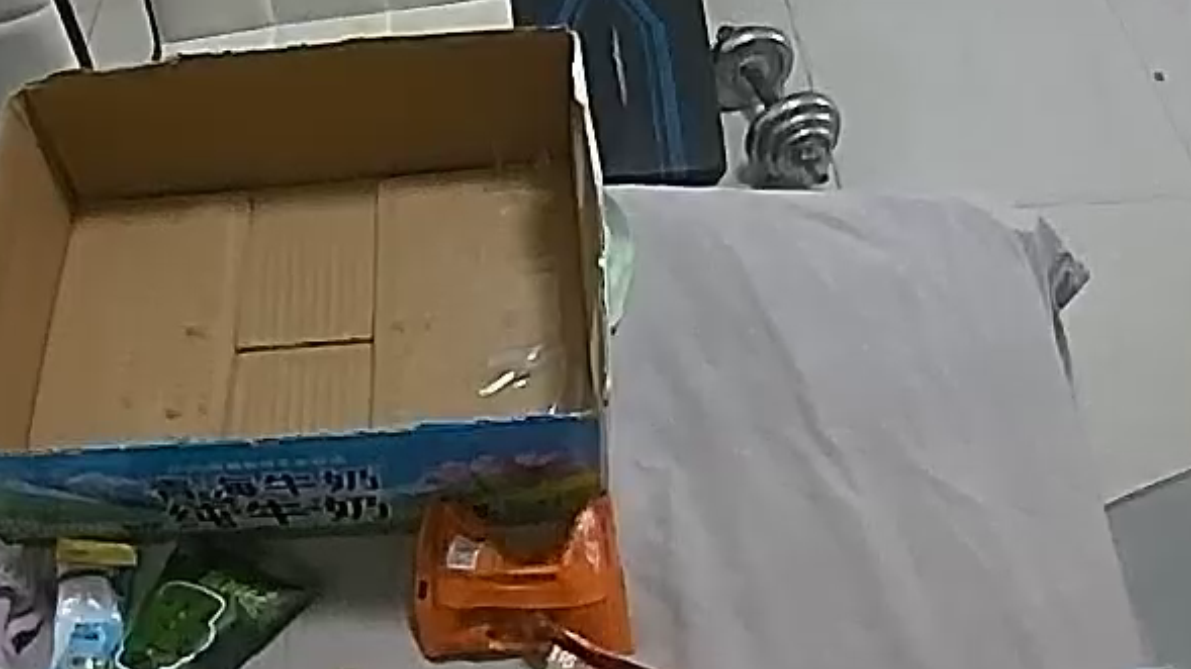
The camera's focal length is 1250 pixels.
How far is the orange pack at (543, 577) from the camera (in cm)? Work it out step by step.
Real span ~ 9.9 cm
Opposite edges: (414, 583), (622, 574)
Apparent span = sqrt((622 - 414)**2 + (583 - 574)**2) = 208 px
Distance = focal length * real span / apparent span = 1250 * 9.9 / 208 = 59.5 cm
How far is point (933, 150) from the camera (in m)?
1.717
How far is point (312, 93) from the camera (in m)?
0.695
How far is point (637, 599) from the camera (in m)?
0.594
